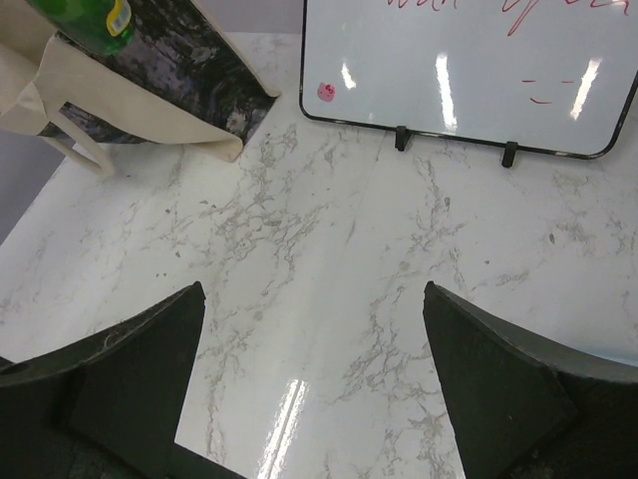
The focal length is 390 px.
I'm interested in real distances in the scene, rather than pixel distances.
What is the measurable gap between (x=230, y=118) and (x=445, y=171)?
0.350 m

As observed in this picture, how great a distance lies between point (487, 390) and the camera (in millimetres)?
92

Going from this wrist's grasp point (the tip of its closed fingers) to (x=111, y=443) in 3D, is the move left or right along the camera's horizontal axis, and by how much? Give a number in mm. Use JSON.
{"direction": "left", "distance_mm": 44}

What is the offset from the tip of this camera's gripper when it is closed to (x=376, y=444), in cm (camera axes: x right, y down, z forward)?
(6.3, 19.1, 25.2)

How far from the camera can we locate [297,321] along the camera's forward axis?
0.481 metres

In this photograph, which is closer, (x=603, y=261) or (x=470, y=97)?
(x=603, y=261)

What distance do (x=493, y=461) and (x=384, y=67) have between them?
0.530 metres

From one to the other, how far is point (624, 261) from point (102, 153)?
0.668 meters

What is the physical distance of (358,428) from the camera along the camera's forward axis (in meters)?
0.412

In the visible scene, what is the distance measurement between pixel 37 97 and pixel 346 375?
474 mm

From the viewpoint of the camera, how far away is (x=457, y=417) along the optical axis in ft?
0.373

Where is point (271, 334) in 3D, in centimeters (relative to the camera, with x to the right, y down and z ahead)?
(-5.6, 11.7, 48.1)

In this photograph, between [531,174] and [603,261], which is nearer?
[603,261]

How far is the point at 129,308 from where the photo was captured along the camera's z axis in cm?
54.7

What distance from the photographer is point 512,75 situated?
0.469 meters

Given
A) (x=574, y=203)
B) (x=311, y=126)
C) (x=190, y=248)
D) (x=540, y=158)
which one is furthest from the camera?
(x=311, y=126)

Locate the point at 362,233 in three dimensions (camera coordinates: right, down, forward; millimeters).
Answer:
(60, -10, 518)

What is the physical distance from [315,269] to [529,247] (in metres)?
0.260

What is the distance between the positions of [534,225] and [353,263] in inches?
8.86

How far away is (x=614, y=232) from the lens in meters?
0.444

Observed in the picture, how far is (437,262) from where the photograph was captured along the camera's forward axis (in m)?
0.475

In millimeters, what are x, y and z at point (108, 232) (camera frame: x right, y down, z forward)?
(-336, -13, 623)

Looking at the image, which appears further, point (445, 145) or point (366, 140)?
point (366, 140)

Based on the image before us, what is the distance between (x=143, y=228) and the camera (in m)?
0.609

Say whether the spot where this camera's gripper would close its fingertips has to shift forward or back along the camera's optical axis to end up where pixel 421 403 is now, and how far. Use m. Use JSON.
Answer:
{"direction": "forward", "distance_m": 0.260}

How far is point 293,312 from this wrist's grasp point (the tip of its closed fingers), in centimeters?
34.7

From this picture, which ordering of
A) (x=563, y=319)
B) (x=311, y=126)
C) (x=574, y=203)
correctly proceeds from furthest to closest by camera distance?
(x=311, y=126)
(x=574, y=203)
(x=563, y=319)
